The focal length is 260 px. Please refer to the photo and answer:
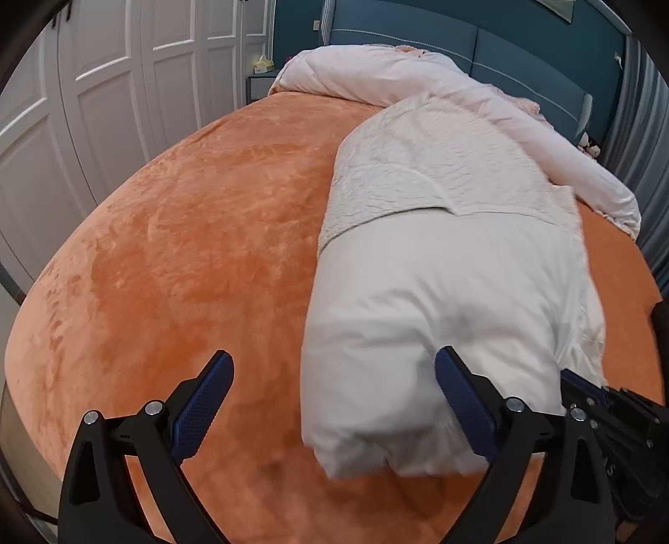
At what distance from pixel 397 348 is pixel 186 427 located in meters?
0.093

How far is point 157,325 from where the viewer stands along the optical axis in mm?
185

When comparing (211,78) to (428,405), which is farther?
(211,78)

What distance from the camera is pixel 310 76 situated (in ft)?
2.275

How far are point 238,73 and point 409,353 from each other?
1.918m

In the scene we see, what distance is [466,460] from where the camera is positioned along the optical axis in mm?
94

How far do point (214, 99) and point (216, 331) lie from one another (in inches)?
62.46

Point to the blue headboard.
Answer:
[481,42]

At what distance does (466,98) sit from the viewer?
1.939 ft

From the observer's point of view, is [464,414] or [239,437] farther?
[239,437]

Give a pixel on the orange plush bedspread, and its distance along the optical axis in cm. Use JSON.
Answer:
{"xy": [188, 251], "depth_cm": 24.1}

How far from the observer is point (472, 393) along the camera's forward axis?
7.4cm

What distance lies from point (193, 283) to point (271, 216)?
124 mm

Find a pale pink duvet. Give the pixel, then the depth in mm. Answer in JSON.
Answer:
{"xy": [418, 80], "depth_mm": 611}

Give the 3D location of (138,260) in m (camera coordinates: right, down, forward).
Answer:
(-0.224, -0.023, 0.224)

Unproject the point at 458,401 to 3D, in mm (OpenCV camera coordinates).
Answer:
(46, 46, 82)

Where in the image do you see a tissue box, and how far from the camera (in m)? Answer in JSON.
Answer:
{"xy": [264, 65], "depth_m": 1.340}

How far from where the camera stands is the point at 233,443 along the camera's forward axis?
0.141 metres

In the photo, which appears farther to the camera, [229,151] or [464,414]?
[229,151]

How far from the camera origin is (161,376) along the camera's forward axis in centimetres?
15.8

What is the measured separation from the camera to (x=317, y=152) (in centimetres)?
41.6
